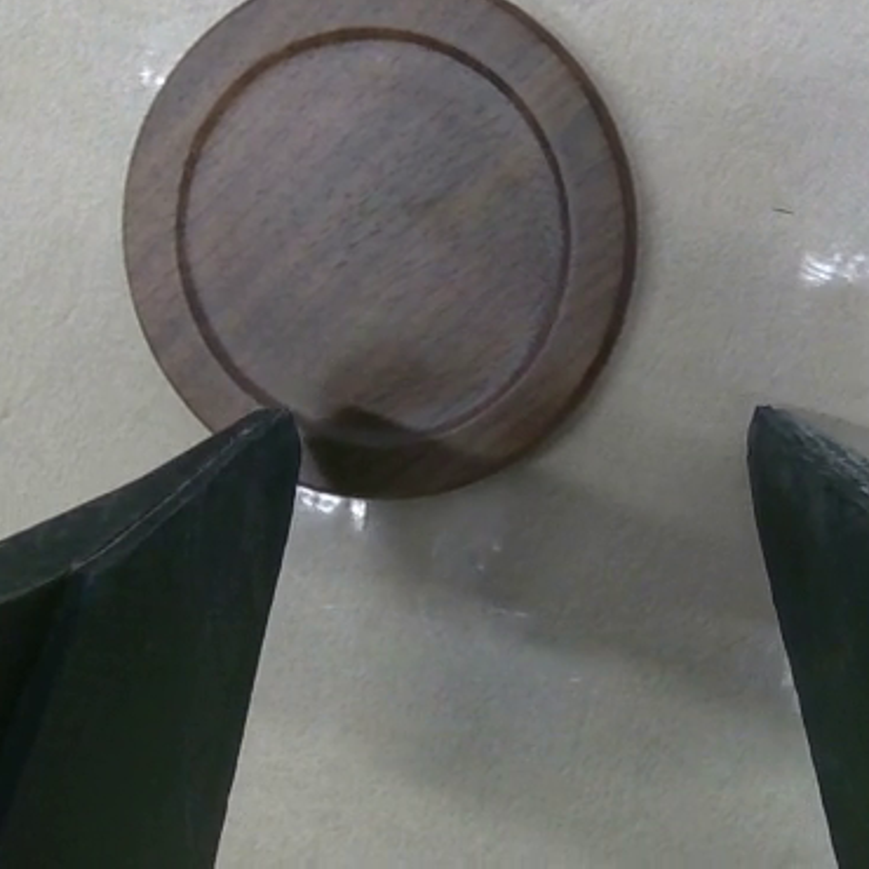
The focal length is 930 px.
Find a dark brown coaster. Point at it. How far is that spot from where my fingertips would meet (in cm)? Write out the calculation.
Where the fingertips would meet: pixel (519, 431), depth ≈ 14.9 cm
Dark brown coaster: pixel (381, 200), depth ≈ 15.5 cm
Ahead = object depth - fingertip depth = 15.5 - 14.9 = 0.6 cm
Right of the fingertips ≈ -2.3 cm
Down from the fingertips ≈ -3.8 cm
Straight-line distance = √(ahead² + right² + down²) = √(0.6² + (-2.3)² + (-3.8)²) = 4.5 cm
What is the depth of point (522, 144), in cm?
15.0
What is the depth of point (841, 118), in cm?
14.6
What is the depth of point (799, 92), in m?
0.147
